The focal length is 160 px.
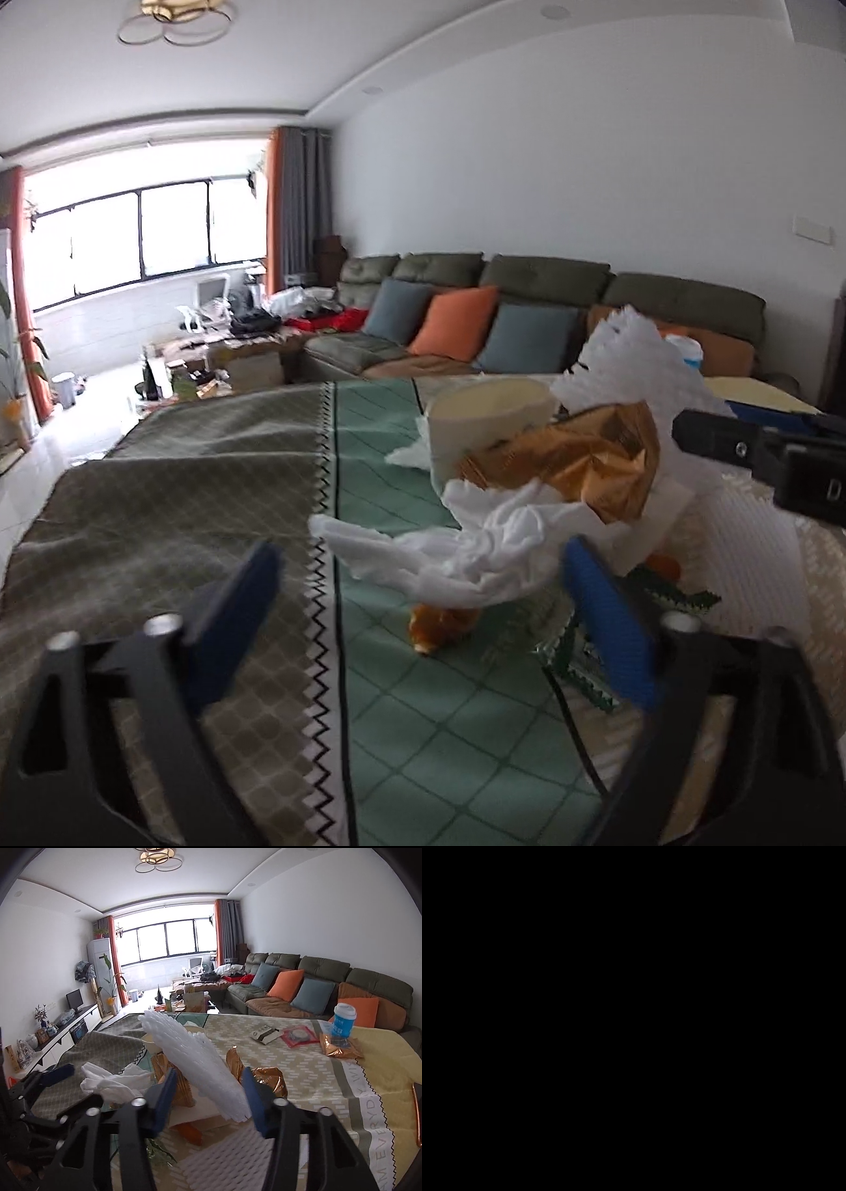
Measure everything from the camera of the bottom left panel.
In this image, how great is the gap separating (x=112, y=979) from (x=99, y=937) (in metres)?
1.064

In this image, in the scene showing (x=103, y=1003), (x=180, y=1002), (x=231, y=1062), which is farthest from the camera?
(x=103, y=1003)

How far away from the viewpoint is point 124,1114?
0.205ft

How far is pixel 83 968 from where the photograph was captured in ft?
7.212

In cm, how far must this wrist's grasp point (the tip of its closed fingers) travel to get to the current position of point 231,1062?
5.4

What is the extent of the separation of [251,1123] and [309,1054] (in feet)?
0.597

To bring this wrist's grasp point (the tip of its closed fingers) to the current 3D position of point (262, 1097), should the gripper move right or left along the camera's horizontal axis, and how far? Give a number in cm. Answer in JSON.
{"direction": "right", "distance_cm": 2.8}

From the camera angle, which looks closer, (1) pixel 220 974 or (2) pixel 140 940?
(1) pixel 220 974

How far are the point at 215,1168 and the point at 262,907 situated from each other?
338.0 cm

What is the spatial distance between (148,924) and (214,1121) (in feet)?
17.457

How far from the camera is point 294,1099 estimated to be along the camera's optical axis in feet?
0.586

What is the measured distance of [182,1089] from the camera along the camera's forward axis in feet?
0.469

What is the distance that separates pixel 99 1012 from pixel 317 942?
355.8 cm

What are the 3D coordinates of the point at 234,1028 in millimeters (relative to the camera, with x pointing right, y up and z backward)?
(60, 4, -369)

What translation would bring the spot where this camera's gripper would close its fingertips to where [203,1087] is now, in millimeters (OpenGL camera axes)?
(-5, -5, 17)

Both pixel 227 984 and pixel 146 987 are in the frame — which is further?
pixel 146 987

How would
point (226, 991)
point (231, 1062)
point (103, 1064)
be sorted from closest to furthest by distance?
1. point (231, 1062)
2. point (103, 1064)
3. point (226, 991)

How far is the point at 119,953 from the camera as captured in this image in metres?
3.807

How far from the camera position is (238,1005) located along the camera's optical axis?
202.1cm

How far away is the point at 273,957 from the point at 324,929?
947mm

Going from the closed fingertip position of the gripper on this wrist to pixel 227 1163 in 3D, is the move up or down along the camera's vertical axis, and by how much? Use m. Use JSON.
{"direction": "down", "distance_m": 0.093}

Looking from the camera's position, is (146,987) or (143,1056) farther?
(146,987)

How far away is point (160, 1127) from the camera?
0.067 meters

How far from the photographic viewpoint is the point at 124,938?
387.0 cm

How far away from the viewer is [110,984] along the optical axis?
2.821 meters

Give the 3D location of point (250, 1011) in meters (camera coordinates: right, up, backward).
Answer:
(0.445, 0.194, -1.658)

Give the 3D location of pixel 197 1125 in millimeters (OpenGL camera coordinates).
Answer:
(-12, -102, -153)
